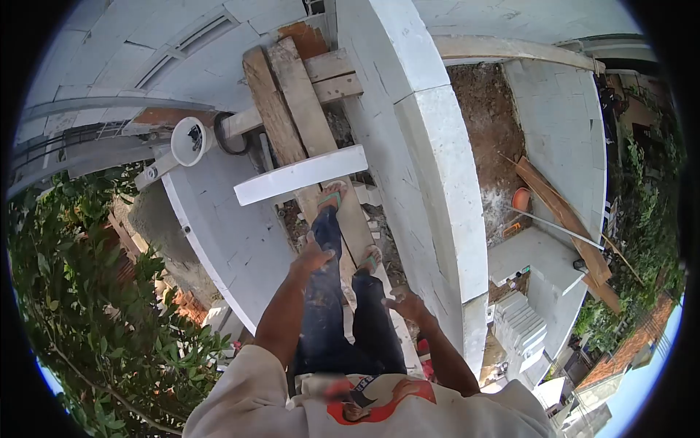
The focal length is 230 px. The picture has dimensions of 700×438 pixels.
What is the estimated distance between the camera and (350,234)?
1.16 m

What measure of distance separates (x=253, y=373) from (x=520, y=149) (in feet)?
13.09

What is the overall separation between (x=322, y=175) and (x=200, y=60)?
910 millimetres

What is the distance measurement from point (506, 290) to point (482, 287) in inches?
171.53

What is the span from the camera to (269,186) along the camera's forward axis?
89.3cm

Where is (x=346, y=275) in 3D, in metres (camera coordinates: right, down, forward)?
(-0.026, 0.333, 1.262)

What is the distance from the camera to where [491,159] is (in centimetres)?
273.0

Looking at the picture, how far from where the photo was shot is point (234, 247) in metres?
1.79

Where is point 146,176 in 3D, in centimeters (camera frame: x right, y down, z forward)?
(-143.5, -28.7, 105.8)

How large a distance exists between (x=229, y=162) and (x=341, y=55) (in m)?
1.43

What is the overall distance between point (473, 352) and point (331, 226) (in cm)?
80.6

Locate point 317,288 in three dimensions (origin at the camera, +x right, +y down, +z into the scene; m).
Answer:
(-0.097, 0.204, 0.627)

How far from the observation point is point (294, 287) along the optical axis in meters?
0.46

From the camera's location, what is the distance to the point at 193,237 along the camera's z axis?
1.33 meters

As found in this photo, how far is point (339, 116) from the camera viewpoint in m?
2.85

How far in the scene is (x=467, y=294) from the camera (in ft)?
1.87

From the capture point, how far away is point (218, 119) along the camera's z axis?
1.02 metres

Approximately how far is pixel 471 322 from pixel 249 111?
142.8 centimetres
